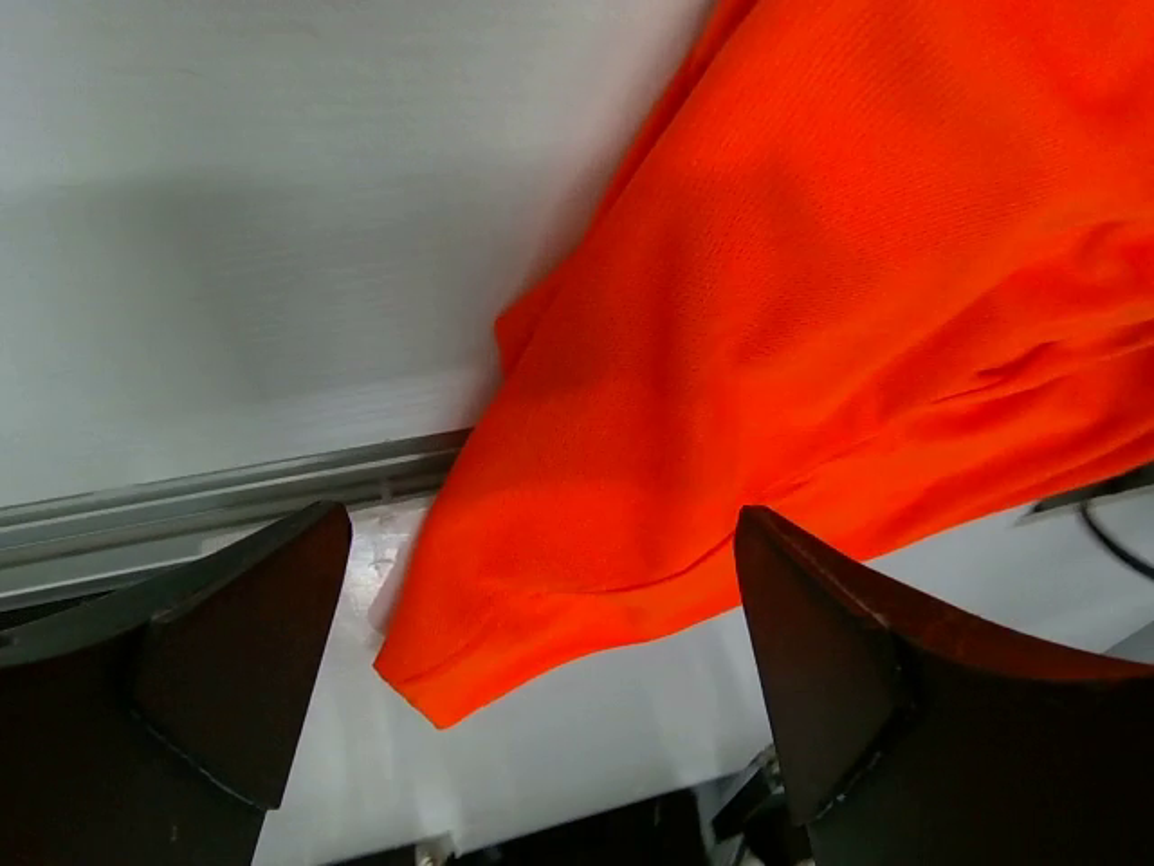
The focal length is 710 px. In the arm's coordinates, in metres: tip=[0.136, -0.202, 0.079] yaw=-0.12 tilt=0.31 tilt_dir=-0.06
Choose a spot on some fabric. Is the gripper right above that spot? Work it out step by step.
Fabric: pixel (851, 305)
Going straight down, the gripper lands at: (466, 313)
Offset right in the picture ≈ 0.093 m
Offset up in the picture ≈ 0.009 m
Picture right, in the arm's axes = (cos(yaw), sin(yaw)) = (cos(-0.12), sin(-0.12)) = (0.993, -0.120)
Picture up, in the arm's axes = (-sin(yaw), cos(yaw)) = (0.120, 0.993)
Move = offset right × picture right + offset up × picture up = 0.093 × (0.993, -0.120) + 0.009 × (0.120, 0.993) = (0.093, -0.002) m
New position = tip + move = (0.136, -0.202) + (0.093, -0.002) = (0.229, -0.204) m
Length of the move = √(0.093² + (-0.002)²) = 0.093 m
Lined up (within 0.02 m)? 0.093 ≥ 0.02, so no
